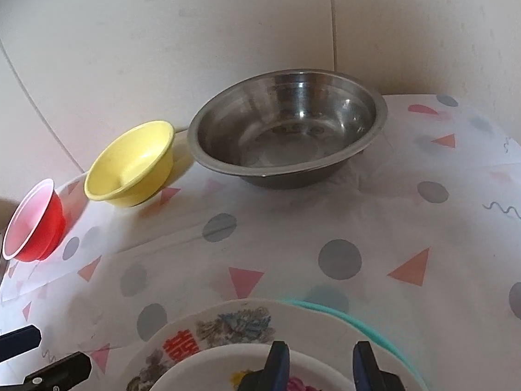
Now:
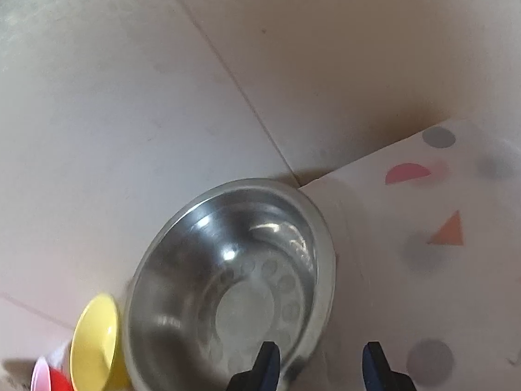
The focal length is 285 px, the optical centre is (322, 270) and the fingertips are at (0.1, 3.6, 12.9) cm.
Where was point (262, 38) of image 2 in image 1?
out of view
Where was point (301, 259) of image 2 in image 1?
[345, 131]
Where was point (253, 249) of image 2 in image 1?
[310, 115]
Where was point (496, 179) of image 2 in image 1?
[480, 130]
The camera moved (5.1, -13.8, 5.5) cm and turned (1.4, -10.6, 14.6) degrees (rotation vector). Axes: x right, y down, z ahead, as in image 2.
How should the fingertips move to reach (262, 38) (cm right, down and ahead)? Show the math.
Same point in image 1: out of view, so can't triangulate
Depth by eye ≈ 16.1 cm
Right of the camera ≈ -4.6 cm
Down from the camera ≈ -17.9 cm
Offset = (right, down, depth) - fingertips = (-4.6, -17.9, 16.1) - (0.1, 3.6, 12.9) = (-4.7, -21.5, 3.2) cm
If I closed now, would that point be between the fingertips? no
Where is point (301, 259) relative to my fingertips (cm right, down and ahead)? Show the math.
Same point in image 1: (345, 131)
Lens distortion: too large to triangulate
Depth by eye ≈ 19.4 cm
Right of the camera = (x - centre x) * depth / focal length = (301 - 322) * 19.4 / 285 = -1.4 cm
Down from the camera = (y - centre y) * depth / focal length = (259 - 270) * 19.4 / 285 = -0.7 cm
Offset = (right, down, depth) - fingertips = (-1.4, -0.7, 19.4) - (0.1, 3.6, 12.9) = (-1.5, -4.3, 6.5) cm
If I closed now, would that point be between the fingertips? no
